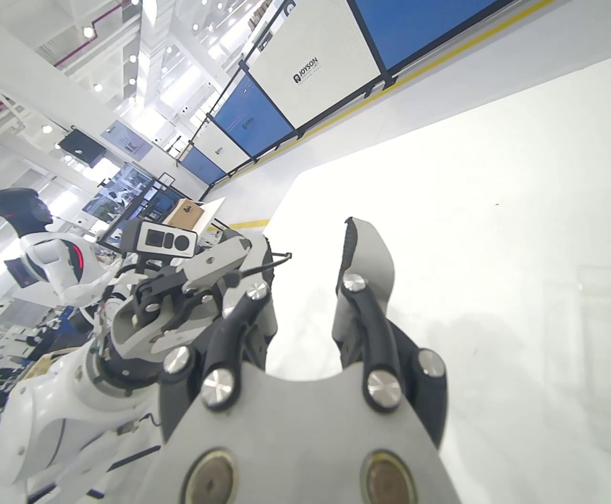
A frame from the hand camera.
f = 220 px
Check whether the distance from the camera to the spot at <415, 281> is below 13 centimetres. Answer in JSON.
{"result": false}

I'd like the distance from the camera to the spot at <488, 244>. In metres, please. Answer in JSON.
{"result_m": 0.25}

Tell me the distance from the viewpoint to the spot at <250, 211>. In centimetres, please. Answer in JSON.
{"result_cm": 317}

